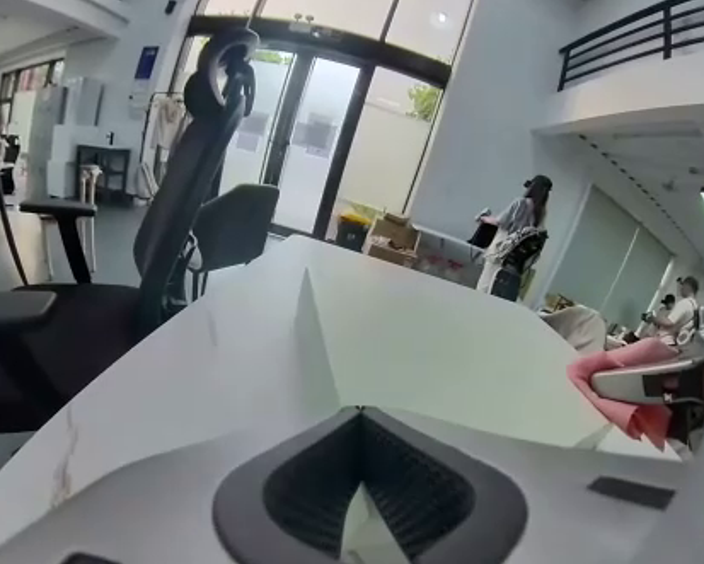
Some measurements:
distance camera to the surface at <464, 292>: 61.7 centimeters
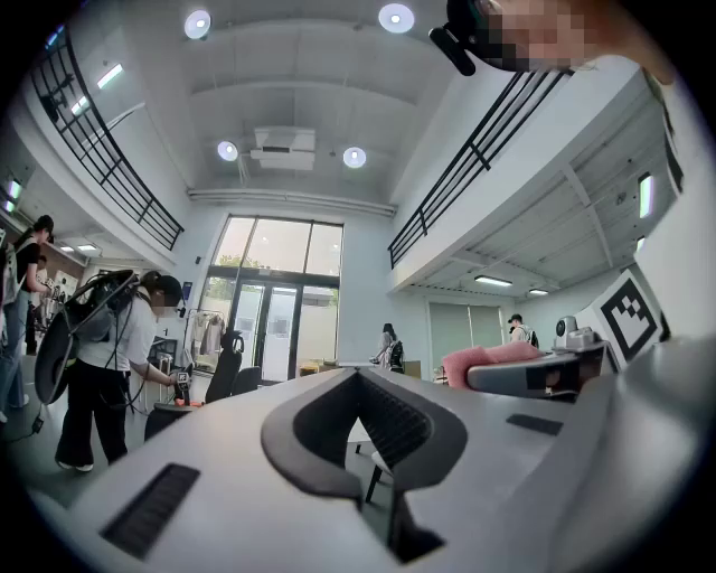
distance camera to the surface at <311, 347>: 374.1 centimeters
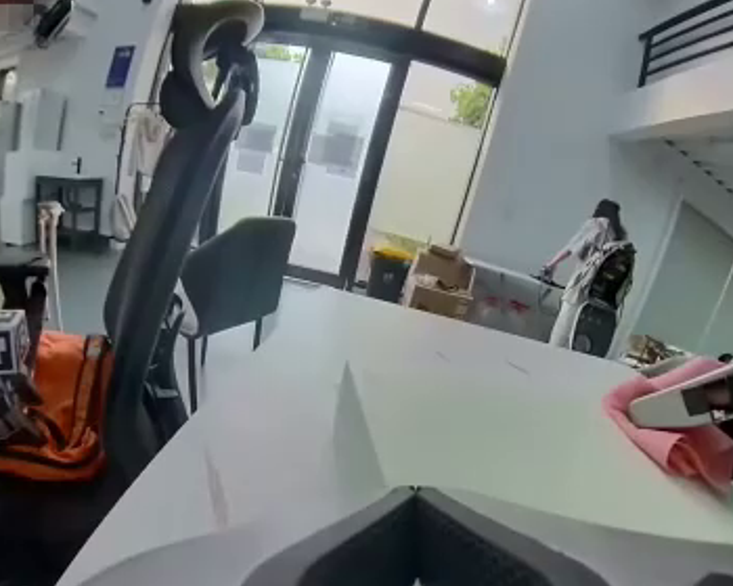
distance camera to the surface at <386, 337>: 42.1 centimeters
